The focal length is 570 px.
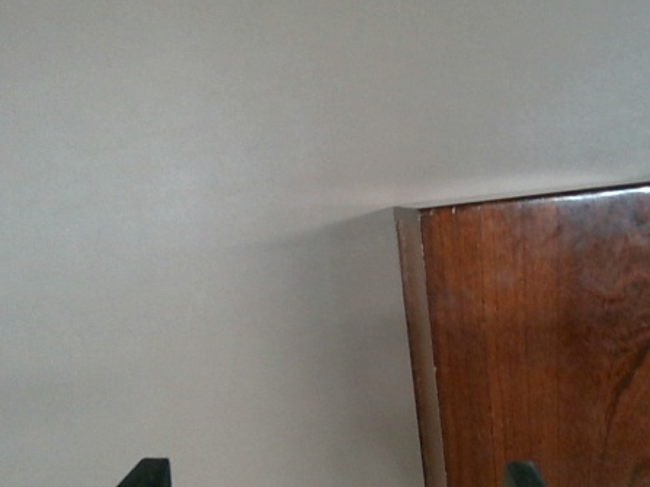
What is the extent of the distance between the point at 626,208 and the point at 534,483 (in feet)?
1.003

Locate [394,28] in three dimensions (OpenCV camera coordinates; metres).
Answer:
(0.072, -0.220, 0.585)

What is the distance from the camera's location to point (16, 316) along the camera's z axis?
62.4 centimetres

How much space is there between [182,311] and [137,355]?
0.070 m

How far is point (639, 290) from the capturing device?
380mm

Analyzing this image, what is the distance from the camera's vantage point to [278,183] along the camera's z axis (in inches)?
23.70

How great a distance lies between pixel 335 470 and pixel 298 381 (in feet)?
0.363

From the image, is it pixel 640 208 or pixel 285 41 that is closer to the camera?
pixel 640 208

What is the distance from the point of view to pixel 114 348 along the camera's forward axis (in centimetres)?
62.2

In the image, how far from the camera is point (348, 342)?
1.999 ft

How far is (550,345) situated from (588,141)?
29.3 cm

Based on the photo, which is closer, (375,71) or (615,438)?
(615,438)

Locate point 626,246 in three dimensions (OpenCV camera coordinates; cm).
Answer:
(21.1, 0.2, 37.9)

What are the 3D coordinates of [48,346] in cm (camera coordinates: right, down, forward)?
(-29.7, 11.2, 62.5)

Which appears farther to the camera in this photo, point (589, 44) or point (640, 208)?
point (589, 44)

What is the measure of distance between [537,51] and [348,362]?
1.262ft

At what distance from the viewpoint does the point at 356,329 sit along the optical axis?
1.995 feet

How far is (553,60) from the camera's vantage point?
580 millimetres

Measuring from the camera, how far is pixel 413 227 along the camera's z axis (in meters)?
0.425

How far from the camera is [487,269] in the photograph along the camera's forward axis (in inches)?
15.15

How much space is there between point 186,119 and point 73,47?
0.435 feet
